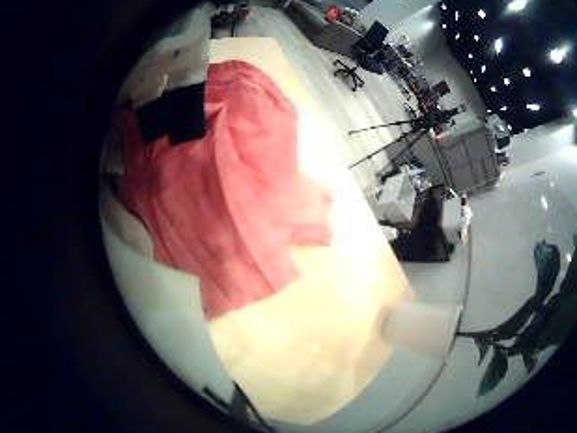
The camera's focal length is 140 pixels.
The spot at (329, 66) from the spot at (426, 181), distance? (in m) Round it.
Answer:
2.4 m
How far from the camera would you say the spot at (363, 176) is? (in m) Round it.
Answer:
1.3 m
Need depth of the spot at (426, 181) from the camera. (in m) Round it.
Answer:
1.0 m
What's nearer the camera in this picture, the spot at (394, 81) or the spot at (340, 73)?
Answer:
the spot at (340, 73)
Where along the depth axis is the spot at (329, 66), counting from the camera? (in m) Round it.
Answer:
1.4 m
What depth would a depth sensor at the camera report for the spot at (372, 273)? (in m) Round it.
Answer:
0.3 m
